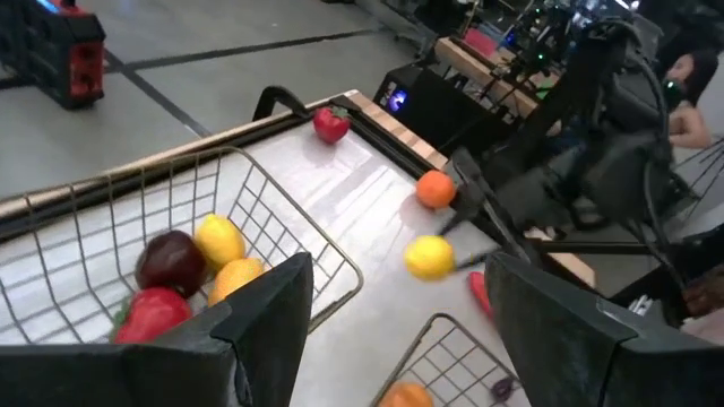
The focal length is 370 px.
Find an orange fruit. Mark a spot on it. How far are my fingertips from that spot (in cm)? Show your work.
Where the fingertips would meet: at (399, 271), depth ≈ 11.0 cm
Orange fruit: at (436, 189), depth ≈ 72.6 cm
Ahead = object depth - fingertip depth = 72.6 - 11.0 = 61.6 cm
Right of the fingertips ≈ 12.9 cm
Down from the fingertips ≈ -5.4 cm
Total distance = sqrt(ahead^2 + right^2 + down^2) = sqrt(61.6^2 + 12.9^2 + (-5.4)^2) = 63.2 cm
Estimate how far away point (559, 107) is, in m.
0.61
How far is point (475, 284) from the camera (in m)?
0.63
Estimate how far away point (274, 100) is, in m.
0.75
